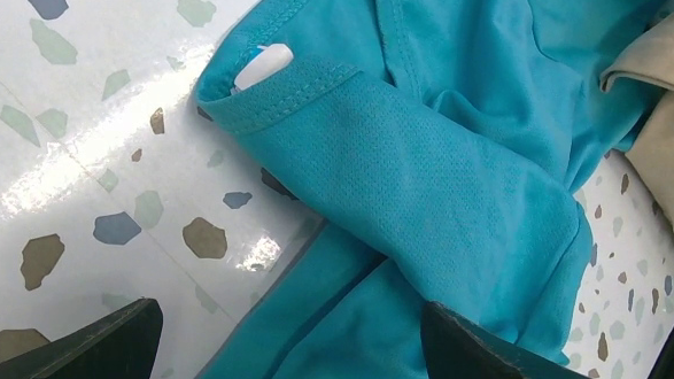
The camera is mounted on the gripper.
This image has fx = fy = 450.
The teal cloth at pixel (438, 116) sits 90 millimetres from the gripper's fingertips.
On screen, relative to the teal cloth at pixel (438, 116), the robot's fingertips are lower.
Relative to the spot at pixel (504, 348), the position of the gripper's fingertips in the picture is higher.
